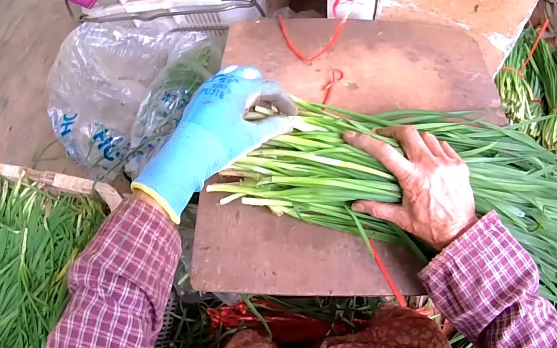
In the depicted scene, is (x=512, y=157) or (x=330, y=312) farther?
(x=330, y=312)

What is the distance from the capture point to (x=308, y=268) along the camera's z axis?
365mm

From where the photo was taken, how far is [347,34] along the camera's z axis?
1.684ft

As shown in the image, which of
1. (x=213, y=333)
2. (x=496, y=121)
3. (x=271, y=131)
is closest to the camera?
(x=271, y=131)

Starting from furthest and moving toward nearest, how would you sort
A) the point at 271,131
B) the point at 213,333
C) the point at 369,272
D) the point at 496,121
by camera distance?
the point at 213,333 → the point at 496,121 → the point at 369,272 → the point at 271,131

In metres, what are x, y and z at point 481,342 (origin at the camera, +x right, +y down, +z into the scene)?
(0.217, 0.169, 0.286)

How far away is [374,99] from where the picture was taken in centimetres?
45.3

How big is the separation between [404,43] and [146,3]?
0.53m

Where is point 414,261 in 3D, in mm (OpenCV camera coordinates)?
(151, 93, 351)

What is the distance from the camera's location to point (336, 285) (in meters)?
0.35

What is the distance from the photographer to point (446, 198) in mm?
300

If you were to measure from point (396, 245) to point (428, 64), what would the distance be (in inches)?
11.42

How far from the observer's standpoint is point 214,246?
388 mm

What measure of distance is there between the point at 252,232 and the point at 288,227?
0.135 feet

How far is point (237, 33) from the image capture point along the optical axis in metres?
0.54

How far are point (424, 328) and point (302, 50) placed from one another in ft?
1.42

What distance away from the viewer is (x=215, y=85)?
0.945ft

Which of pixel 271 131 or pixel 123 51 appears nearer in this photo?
pixel 271 131

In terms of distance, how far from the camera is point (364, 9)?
56.2 centimetres

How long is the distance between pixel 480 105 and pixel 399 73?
0.421 ft

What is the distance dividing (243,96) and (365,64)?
0.882 ft

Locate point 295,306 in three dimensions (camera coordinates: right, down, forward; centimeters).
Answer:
(3.3, 26.1, 64.5)

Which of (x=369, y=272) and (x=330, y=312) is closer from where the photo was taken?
(x=369, y=272)
